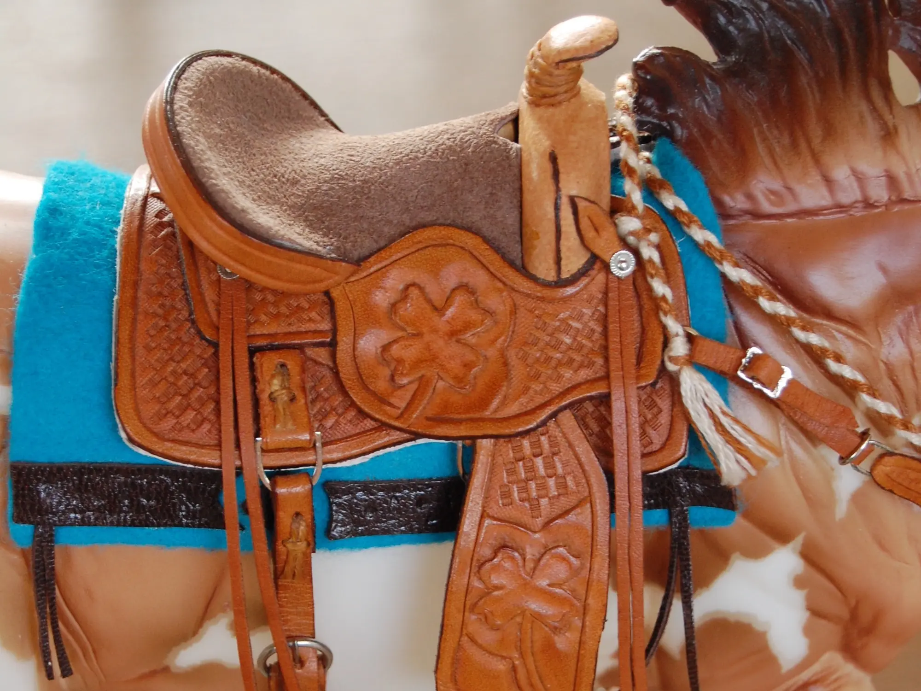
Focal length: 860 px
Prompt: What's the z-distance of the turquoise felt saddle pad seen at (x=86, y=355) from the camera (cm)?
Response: 10.2 centimetres

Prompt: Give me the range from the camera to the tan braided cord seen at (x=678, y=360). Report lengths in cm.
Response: 10.2 centimetres

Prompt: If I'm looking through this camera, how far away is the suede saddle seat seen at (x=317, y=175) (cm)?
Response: 10.7 centimetres

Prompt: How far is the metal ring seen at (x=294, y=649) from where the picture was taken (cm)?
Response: 10.6 centimetres

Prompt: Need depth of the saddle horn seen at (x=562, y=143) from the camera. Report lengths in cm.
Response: 10.3 centimetres

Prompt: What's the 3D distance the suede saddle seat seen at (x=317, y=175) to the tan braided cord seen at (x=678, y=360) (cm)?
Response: 4.9 centimetres

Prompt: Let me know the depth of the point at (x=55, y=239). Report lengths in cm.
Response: 10.4 centimetres

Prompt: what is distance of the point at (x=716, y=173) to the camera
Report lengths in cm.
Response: 11.2 centimetres

